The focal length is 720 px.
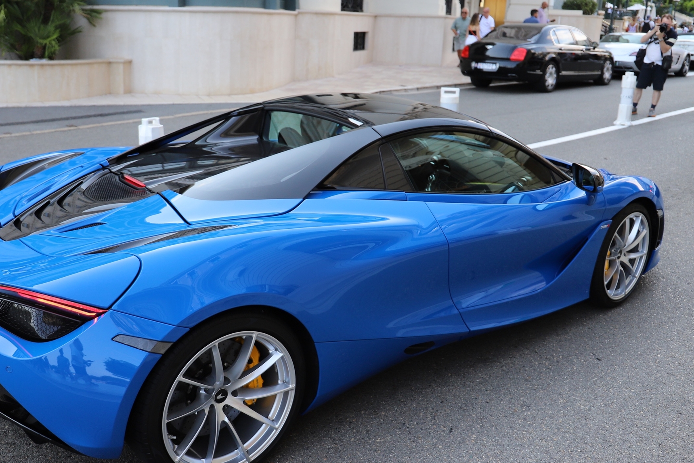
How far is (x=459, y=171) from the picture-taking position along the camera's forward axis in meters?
3.64

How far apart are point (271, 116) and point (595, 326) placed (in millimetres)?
2284

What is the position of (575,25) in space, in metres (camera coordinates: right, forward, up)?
(12.14, 39.77, 11.03)

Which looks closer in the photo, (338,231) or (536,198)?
(338,231)

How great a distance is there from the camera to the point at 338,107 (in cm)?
368

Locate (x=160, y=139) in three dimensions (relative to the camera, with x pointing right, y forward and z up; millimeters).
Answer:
(-1052, 4019, 518)

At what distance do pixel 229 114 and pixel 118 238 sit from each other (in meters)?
1.53

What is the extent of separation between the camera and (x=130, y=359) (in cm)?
231

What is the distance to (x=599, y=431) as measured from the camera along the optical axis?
330 cm

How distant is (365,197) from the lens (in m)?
3.15

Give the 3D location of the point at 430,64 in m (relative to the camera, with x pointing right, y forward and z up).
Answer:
(2.75, 24.32, 5.53)

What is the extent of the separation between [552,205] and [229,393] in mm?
2089

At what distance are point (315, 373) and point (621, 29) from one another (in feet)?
204

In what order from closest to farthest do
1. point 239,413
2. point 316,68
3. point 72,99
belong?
point 239,413, point 72,99, point 316,68

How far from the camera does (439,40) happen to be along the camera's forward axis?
24159 millimetres

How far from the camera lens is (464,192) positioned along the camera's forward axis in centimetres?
354

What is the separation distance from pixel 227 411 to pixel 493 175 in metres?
1.88

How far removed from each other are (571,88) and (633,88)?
241 inches

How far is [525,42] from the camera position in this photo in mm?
16835

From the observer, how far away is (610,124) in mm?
12276

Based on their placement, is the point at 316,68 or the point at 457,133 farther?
the point at 316,68

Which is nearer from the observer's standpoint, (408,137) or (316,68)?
(408,137)

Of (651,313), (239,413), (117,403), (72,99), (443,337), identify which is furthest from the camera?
(72,99)
